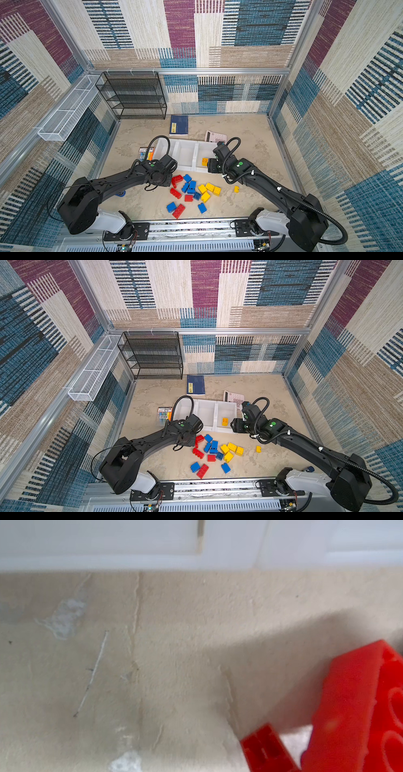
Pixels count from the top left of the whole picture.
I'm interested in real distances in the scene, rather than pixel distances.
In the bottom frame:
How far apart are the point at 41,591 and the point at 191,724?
0.272 ft

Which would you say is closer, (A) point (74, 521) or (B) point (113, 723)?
(A) point (74, 521)

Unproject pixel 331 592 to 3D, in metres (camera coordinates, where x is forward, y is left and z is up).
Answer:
(0.114, -0.049, 0.019)

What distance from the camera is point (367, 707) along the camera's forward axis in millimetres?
88

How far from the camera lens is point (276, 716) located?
0.400ft

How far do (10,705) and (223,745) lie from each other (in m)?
0.099

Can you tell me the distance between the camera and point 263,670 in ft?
0.386

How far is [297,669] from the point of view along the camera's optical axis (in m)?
0.119

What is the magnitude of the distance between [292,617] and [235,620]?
0.022 meters

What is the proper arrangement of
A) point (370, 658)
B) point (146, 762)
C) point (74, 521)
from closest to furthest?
1. point (74, 521)
2. point (370, 658)
3. point (146, 762)

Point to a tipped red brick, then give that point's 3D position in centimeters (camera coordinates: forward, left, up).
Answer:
(382, 756), at (8.3, -5.0, -2.9)

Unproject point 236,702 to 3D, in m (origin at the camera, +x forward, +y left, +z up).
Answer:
(0.120, -0.014, -0.023)

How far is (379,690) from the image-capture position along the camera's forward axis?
0.098 metres

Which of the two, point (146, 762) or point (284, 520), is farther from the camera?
point (146, 762)

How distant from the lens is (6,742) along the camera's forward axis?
0.383ft

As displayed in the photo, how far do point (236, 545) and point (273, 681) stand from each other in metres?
0.061

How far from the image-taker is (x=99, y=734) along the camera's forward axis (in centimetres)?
11.9

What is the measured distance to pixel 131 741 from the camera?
0.394ft
